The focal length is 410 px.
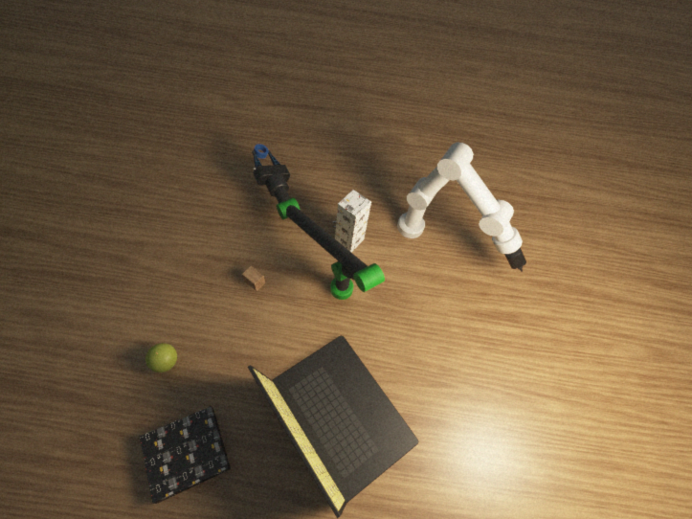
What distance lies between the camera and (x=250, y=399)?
3.661 feet

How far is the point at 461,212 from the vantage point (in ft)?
4.89

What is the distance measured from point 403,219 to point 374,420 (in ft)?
2.16

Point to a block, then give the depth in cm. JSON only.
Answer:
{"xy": [254, 278], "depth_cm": 124.4}

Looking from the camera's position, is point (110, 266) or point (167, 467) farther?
point (110, 266)

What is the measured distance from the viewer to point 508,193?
5.089 ft

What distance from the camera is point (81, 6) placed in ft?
6.37

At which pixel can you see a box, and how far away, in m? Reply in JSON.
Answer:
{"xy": [352, 220], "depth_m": 1.219}

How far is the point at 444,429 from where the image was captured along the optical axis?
1.11 metres

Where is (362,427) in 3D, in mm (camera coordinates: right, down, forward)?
(44, 444, 1088)

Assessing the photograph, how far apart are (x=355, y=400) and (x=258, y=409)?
0.852ft

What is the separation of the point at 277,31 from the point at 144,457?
1.83 meters

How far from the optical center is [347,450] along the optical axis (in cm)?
105.8

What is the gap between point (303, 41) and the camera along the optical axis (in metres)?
1.93

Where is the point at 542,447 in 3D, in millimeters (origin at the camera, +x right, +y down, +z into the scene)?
(530, 508, 1106)

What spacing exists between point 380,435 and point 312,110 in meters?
1.26

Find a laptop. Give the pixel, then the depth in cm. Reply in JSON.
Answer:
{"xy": [338, 420], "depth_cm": 109.2}

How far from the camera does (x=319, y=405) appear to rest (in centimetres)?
110.8

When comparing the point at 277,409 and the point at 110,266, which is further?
the point at 110,266
